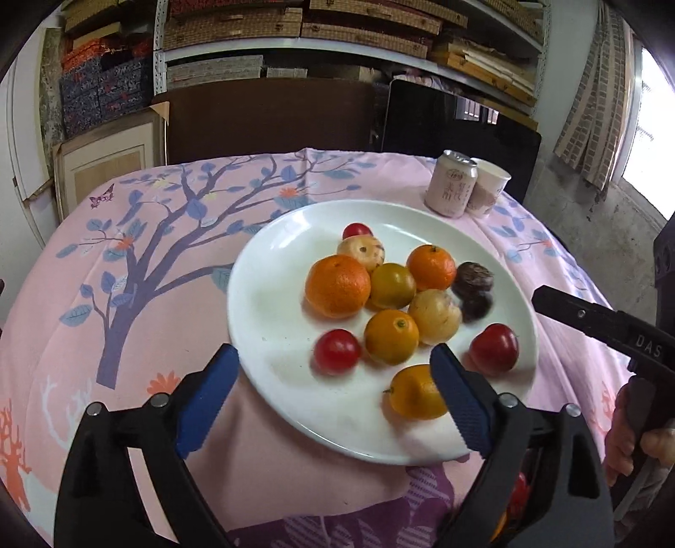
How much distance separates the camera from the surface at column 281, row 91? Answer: approx. 77.9 cm
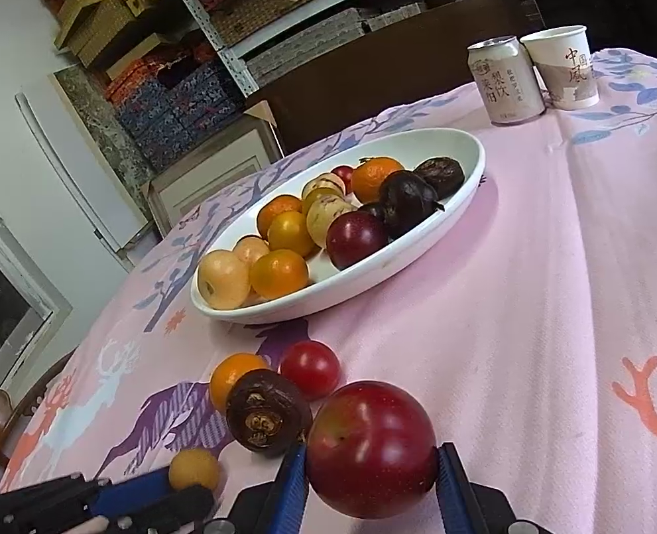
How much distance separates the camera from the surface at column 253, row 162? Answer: approx. 132.9 cm
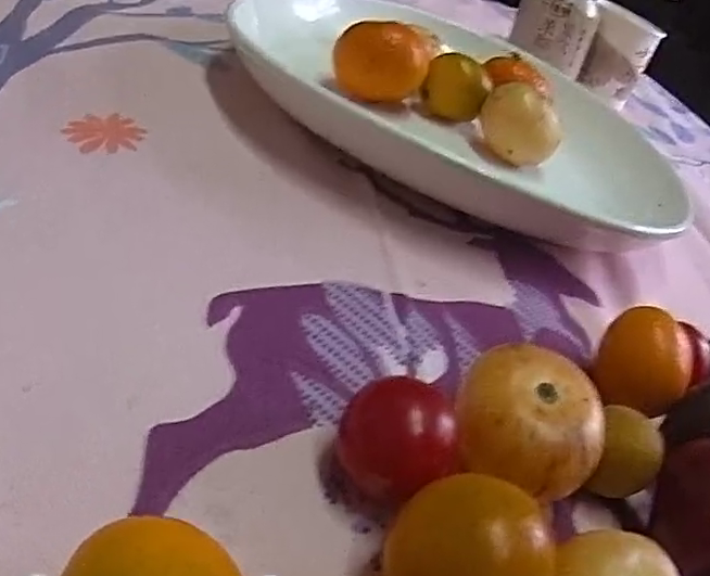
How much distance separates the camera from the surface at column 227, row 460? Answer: approx. 15.3 cm
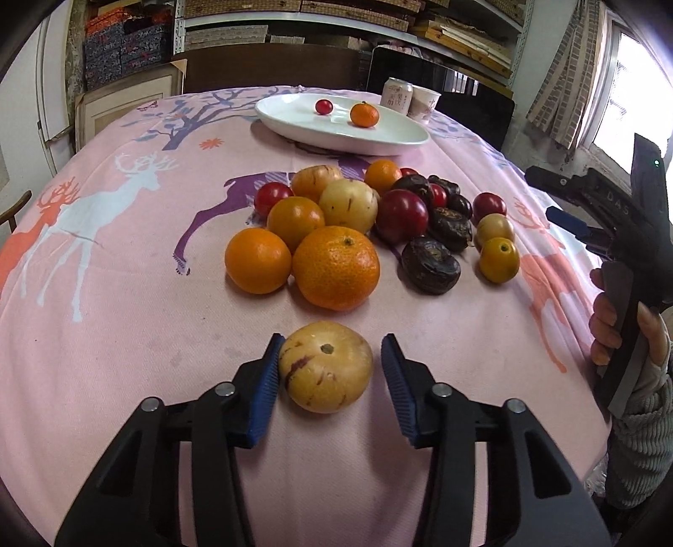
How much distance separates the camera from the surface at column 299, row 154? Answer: approx. 27.2 cm
